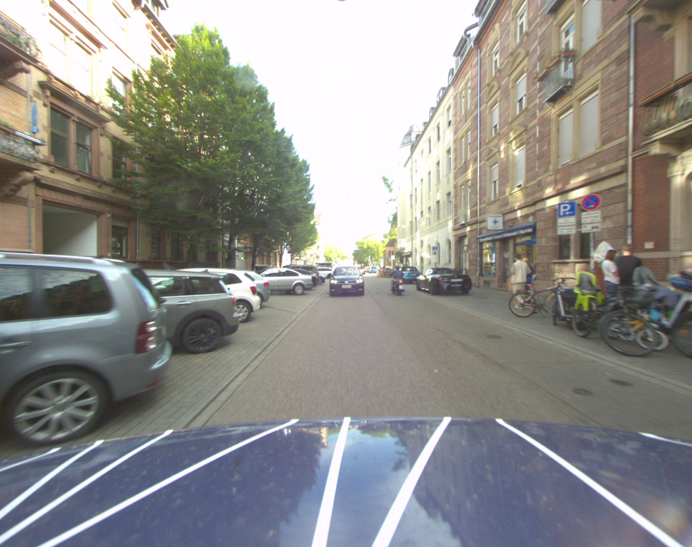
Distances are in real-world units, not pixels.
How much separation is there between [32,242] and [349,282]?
12.6 metres

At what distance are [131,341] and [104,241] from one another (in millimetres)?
15239

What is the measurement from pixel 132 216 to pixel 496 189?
20.5 m

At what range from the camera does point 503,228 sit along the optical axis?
15.3 m

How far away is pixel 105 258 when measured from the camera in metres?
14.5

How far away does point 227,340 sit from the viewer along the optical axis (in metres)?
5.39

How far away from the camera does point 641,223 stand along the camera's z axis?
810 centimetres

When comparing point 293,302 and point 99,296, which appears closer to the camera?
point 99,296

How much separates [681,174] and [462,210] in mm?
12857

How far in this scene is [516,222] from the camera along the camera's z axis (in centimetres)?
1427

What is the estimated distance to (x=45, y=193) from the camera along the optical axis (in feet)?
38.0

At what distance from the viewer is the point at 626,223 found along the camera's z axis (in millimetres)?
8413

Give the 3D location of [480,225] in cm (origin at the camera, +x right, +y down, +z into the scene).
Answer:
(831, -293, 1822)

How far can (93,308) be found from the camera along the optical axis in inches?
106

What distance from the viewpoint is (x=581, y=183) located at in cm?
978

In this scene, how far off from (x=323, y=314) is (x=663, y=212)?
9.84 meters

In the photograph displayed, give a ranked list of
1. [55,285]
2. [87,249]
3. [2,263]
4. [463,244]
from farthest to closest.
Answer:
1. [463,244]
2. [87,249]
3. [2,263]
4. [55,285]

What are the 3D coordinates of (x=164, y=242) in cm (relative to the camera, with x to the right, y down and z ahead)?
(-1150, -195, 1887)

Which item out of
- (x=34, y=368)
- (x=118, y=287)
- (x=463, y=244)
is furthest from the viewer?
(x=463, y=244)

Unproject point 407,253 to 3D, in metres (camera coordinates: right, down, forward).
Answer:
(8.80, -2.77, 41.99)

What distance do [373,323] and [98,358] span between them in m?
6.58

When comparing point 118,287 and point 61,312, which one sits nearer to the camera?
point 61,312

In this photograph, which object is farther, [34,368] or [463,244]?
[463,244]
